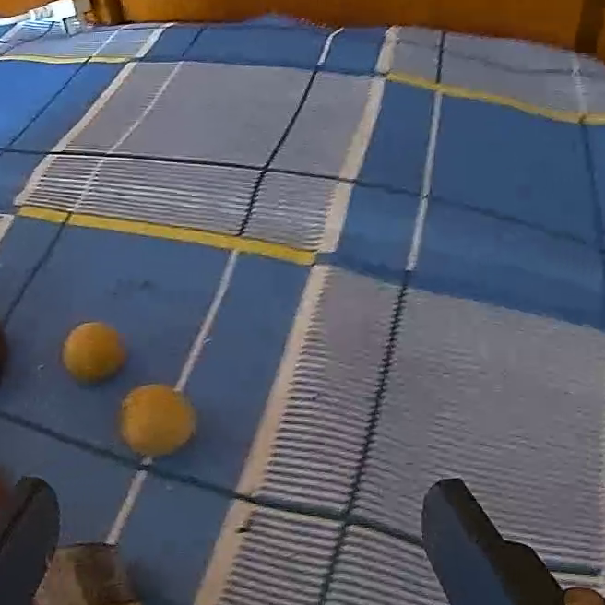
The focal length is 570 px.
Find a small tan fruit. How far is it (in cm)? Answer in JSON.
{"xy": [156, 422], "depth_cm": 19.5}
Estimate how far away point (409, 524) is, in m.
0.18
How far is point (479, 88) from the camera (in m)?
0.31
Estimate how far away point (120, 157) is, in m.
0.31
